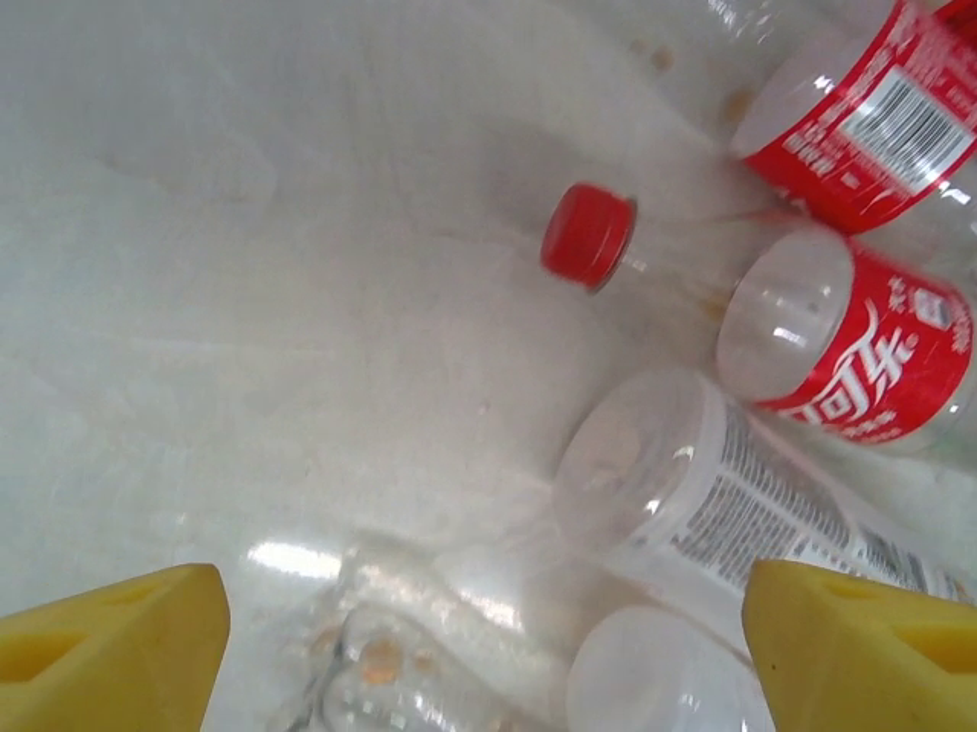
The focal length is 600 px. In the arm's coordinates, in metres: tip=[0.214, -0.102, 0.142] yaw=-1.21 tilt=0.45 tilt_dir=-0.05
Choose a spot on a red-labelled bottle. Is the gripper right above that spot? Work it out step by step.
Red-labelled bottle: pixel (855, 343)
Spot straight below the gripper: (415, 450)
Gap right in the picture ≈ 0.121 m
Gap up in the picture ≈ 0.038 m
Picture right, in the arm's axes = (cos(yaw), sin(yaw)) = (cos(-1.21), sin(-1.21)) = (0.353, -0.936)
Picture up, in the arm's axes = (-sin(yaw), cos(yaw)) = (0.936, 0.353)
Move = gap right × picture right + gap up × picture up = 0.121 × (0.353, -0.936) + 0.038 × (0.936, 0.353) = (0.078, -0.100) m
New position = tip + move = (0.214, -0.102) + (0.078, -0.100) = (0.292, -0.202) m
Length of the move = √(0.078² + (-0.100)²) = 0.127 m
Lined up (within 0.02 m)? 0.127 ≥ 0.02, so no
